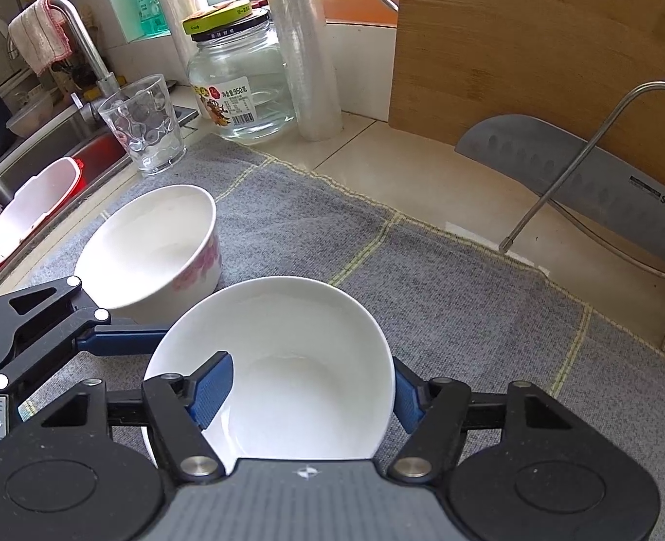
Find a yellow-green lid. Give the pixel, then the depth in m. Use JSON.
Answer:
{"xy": [219, 18], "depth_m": 0.268}

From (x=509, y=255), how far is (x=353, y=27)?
9.90 inches

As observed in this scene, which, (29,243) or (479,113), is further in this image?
(29,243)

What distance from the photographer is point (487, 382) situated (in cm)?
17.8

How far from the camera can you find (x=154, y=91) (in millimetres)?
301

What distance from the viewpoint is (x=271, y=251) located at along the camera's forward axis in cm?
25.4

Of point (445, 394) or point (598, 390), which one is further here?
point (598, 390)

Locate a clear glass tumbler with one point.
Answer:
(144, 128)

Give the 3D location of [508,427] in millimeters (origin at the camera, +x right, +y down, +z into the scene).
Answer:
(39, 34, 68)

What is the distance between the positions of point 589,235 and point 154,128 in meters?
0.405

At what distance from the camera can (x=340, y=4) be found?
284 millimetres

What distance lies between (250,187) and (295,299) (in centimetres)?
18.7

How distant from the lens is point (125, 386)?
0.202 meters

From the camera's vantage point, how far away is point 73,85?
2.333ft

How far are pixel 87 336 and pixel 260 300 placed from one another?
3.33 inches

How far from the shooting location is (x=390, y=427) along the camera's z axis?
6.14 inches

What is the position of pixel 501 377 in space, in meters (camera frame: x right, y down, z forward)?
(0.094, 0.058, 0.179)

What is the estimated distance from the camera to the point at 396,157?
0.316 m

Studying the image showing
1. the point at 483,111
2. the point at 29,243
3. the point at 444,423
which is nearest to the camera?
the point at 444,423
